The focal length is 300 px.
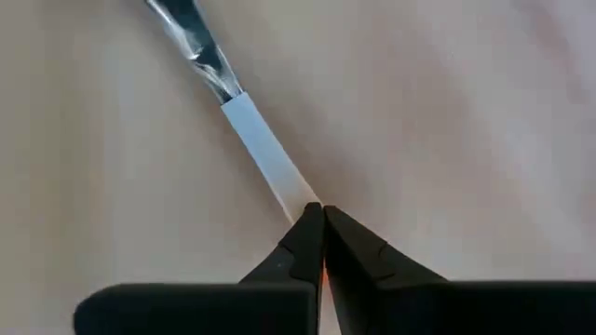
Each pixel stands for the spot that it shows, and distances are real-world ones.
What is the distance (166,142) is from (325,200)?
51 millimetres

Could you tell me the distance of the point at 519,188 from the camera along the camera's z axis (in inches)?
3.91

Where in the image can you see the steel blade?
(278,181)

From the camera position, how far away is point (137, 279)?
0.312ft

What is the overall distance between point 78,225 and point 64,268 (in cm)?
1.5

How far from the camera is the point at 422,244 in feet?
0.330

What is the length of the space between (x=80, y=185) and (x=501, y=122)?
5.10 inches

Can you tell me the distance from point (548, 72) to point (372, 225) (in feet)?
0.237

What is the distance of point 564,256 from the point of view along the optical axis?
0.105 metres

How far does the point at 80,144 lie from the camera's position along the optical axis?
3.37 inches

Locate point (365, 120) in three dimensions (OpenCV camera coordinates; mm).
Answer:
(21, -15, 91)

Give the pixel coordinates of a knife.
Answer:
[256,140]

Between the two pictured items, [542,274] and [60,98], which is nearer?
[60,98]

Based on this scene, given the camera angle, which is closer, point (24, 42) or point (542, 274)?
point (24, 42)

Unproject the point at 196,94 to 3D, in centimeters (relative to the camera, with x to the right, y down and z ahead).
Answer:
(-2.9, -2.2, 8.8)

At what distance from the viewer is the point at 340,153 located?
92 millimetres

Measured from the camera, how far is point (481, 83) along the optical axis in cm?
9.2

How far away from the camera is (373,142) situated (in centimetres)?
9.2
